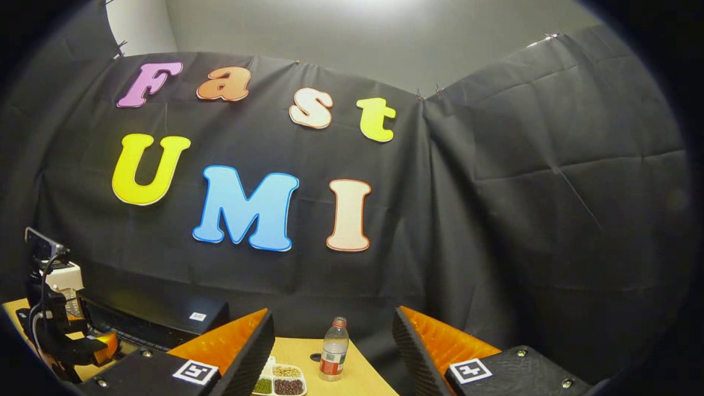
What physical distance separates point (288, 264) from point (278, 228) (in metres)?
0.155

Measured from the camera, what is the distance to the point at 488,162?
31.08 inches

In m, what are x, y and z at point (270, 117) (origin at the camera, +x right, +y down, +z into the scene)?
(-0.341, -0.395, 0.928)

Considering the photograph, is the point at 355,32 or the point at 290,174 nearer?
the point at 290,174

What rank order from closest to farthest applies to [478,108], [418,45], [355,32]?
1. [478,108]
2. [355,32]
3. [418,45]

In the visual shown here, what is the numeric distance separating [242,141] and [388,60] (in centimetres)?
125.7

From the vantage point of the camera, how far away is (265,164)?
882 millimetres

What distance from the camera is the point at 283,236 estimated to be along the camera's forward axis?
0.844 meters

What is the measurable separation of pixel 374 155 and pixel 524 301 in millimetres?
910

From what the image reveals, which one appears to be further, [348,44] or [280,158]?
[348,44]

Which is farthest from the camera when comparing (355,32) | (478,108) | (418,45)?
(418,45)

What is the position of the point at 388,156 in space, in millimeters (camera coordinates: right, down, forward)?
(177, -221, 1114)

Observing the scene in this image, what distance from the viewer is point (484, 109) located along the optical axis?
2.720 feet

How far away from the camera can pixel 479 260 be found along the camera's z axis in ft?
2.415

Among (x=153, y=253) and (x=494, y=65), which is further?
(x=494, y=65)

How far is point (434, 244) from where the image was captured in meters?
0.917

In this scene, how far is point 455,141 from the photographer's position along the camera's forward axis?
0.984 meters

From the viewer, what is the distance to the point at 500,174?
731 millimetres

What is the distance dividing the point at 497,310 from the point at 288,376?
0.668 m

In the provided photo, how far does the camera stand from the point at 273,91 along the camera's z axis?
956mm

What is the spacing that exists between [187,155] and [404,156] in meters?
0.957

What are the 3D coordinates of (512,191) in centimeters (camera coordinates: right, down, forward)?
(53.9, -3.3, 67.0)

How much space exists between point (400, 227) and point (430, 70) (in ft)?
4.746
